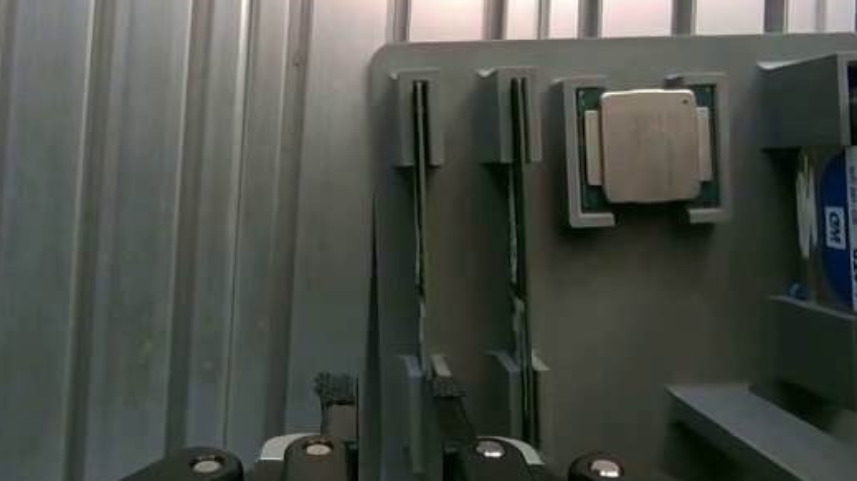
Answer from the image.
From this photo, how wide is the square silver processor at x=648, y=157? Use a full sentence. To fit around the square silver processor at x=648, y=157, the fingers should spread 47 millimeters.
